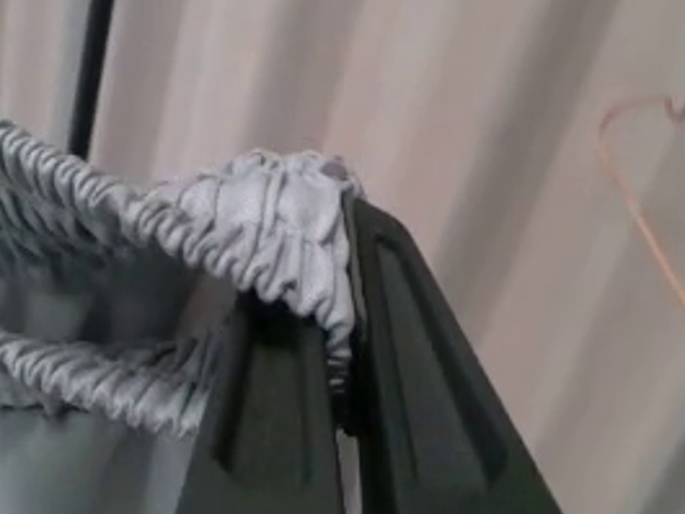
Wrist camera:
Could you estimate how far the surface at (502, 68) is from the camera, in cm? About 125.3 centimeters from the camera.
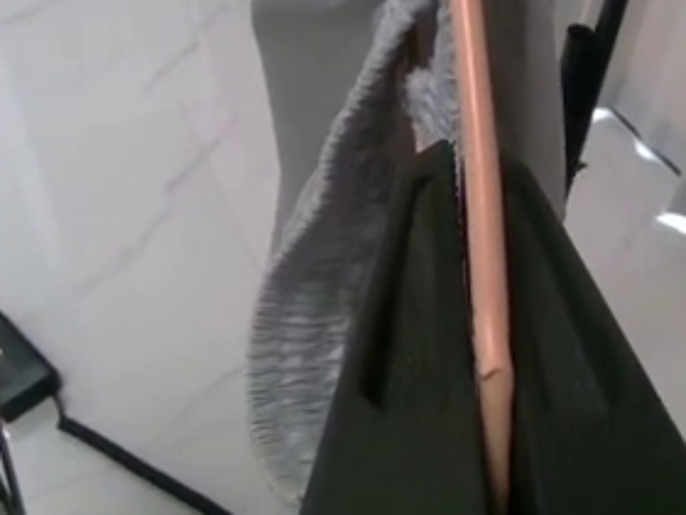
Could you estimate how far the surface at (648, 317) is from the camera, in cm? About 144.6 centimeters from the camera.
